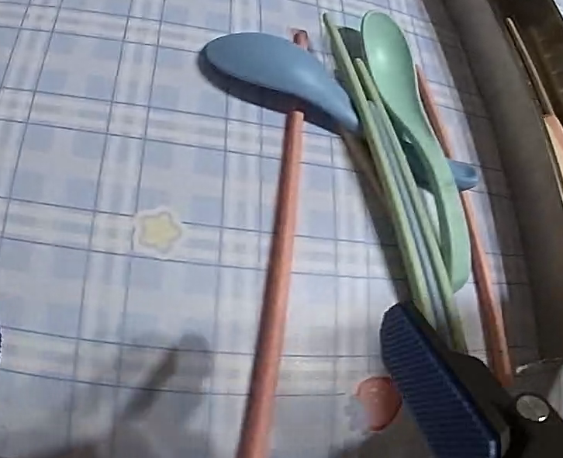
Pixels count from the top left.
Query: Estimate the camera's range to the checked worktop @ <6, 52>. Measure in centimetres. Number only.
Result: 17.9
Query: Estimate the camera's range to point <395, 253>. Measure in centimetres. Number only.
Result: 22.0
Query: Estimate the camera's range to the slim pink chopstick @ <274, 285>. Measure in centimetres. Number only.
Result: 19.3
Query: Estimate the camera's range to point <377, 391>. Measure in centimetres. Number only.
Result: 19.7
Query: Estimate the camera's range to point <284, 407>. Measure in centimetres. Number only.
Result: 18.1
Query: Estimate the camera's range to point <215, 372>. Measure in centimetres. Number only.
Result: 17.6
